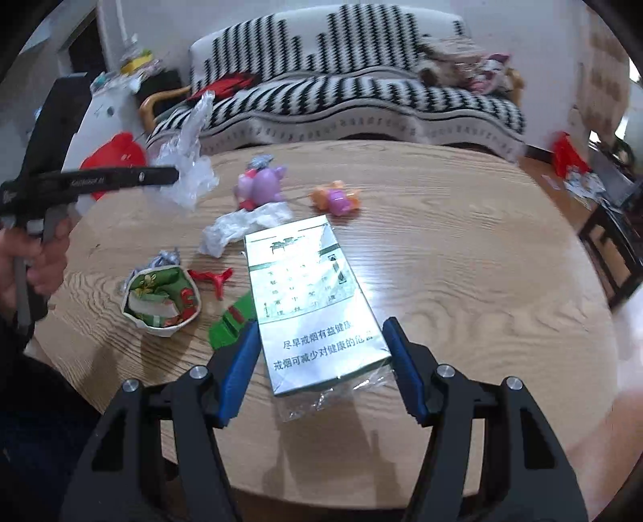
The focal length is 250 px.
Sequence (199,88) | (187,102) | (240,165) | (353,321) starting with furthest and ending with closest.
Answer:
(199,88) > (187,102) > (240,165) > (353,321)

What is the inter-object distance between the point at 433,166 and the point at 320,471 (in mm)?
437

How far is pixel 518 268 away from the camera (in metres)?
0.220

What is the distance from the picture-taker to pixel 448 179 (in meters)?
0.339

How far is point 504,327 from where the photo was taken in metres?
0.182

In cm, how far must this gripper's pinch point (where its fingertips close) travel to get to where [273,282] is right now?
3.8

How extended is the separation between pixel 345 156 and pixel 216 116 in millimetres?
708

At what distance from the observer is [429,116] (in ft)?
2.191

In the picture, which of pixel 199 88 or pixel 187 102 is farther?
pixel 199 88

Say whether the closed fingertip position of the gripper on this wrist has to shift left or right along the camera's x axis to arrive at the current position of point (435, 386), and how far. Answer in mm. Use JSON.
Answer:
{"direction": "right", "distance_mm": 37}

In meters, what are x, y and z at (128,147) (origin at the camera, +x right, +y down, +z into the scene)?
(-0.906, -0.540, 0.789)

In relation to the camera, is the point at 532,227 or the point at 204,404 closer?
the point at 204,404

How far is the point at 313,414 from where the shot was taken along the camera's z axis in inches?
6.45

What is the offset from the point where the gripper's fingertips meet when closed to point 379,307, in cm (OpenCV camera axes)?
(5.1, 0.3, 8.9)

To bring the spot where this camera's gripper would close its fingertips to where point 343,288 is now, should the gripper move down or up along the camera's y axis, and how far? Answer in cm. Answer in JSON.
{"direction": "up", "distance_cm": 2.4}

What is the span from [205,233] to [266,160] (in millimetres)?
198

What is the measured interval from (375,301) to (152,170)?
0.762 ft

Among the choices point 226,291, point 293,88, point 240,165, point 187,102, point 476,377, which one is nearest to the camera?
point 476,377

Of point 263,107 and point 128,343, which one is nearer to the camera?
point 128,343

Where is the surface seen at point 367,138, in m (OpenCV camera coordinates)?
(0.159, -0.435, 0.773)

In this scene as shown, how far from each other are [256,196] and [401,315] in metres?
0.232

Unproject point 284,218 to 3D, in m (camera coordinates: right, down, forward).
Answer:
(-0.046, -0.055, 0.293)

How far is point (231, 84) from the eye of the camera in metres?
0.909

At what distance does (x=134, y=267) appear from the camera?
0.968 feet

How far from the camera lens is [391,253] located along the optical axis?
25.6 cm

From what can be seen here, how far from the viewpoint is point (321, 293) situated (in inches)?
4.92

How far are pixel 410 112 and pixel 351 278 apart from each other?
2.598 ft
